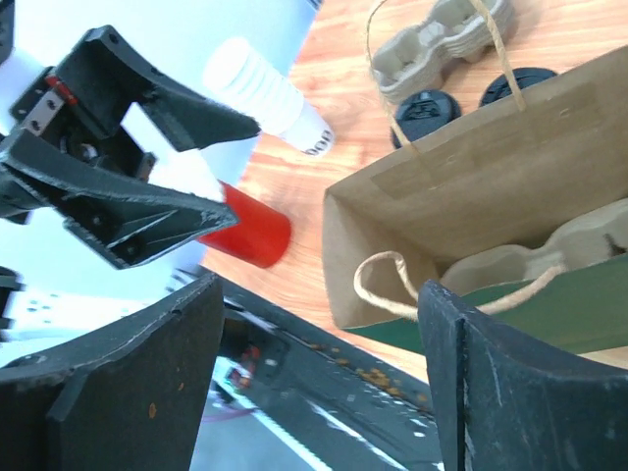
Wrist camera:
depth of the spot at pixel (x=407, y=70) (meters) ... 0.66
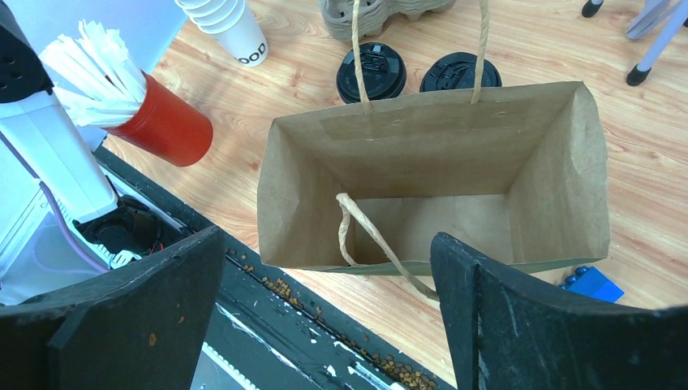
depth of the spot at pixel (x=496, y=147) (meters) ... 0.31
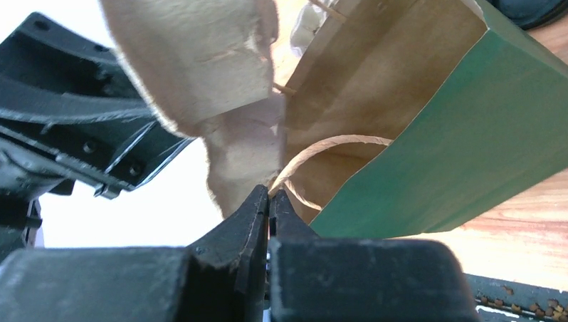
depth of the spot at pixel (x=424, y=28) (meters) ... 0.22
